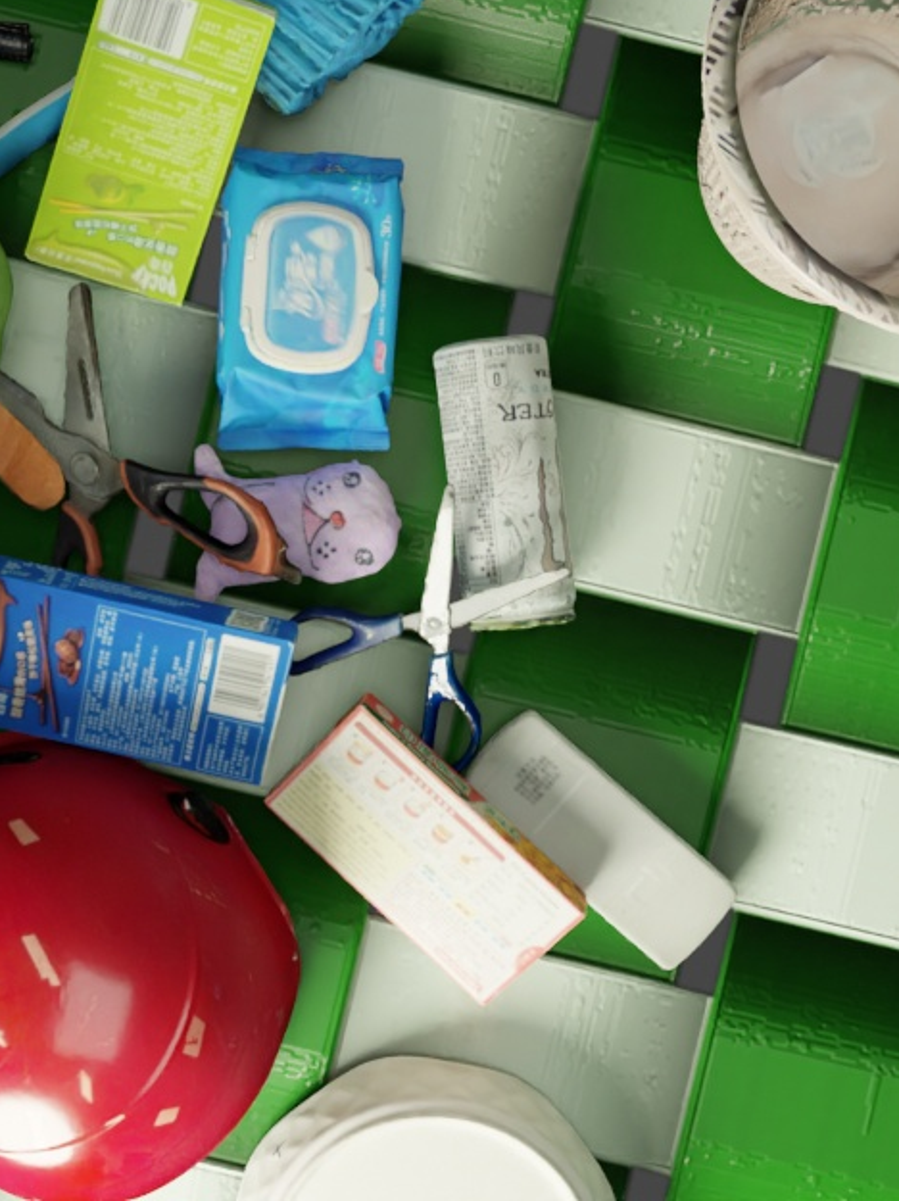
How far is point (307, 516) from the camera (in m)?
0.888
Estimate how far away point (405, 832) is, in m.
0.890
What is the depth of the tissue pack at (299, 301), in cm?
90.0
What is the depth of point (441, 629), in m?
0.881
